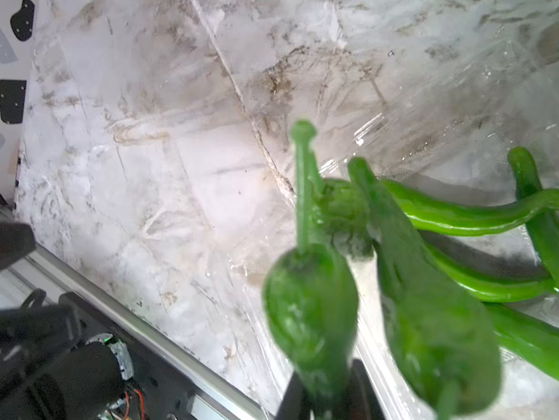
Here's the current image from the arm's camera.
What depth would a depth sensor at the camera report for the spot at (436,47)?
around 180 millimeters
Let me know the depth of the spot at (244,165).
around 263 millimeters
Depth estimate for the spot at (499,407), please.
around 177 millimeters
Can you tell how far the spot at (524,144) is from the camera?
around 159 millimeters
